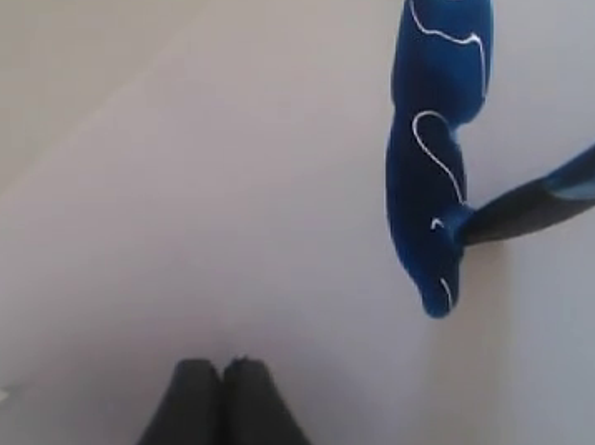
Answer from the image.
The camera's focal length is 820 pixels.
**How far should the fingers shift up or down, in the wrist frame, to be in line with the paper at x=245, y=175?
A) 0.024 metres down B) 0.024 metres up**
B

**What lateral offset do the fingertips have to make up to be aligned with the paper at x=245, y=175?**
0.005 metres right

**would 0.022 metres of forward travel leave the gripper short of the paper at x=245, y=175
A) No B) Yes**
B

